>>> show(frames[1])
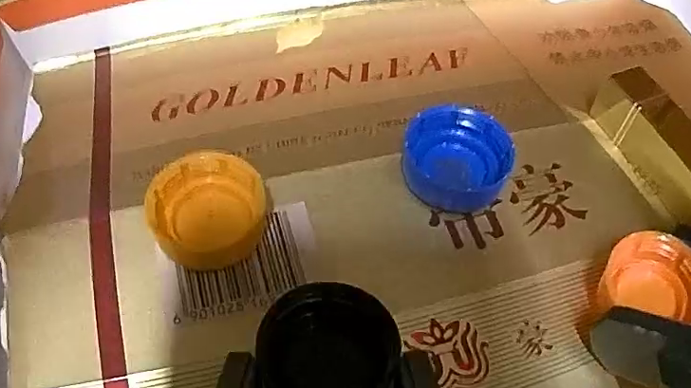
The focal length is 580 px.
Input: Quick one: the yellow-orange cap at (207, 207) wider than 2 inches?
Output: no
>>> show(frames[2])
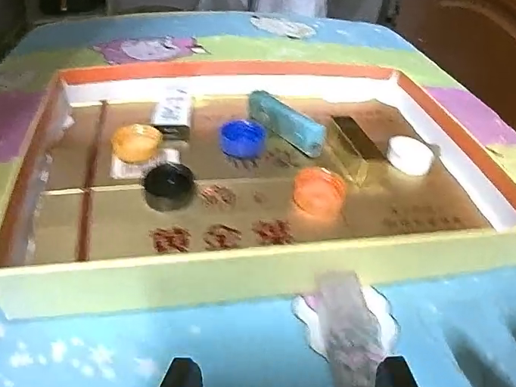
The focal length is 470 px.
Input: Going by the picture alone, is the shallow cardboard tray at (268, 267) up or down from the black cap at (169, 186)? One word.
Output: down
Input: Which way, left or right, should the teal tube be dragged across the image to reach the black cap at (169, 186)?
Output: left
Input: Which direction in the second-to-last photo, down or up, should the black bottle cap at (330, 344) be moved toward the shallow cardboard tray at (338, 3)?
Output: up
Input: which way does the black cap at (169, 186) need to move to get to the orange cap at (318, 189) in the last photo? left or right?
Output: right
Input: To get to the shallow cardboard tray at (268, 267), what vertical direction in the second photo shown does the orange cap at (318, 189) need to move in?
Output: down
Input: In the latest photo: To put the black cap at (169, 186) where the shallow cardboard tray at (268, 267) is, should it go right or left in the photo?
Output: right
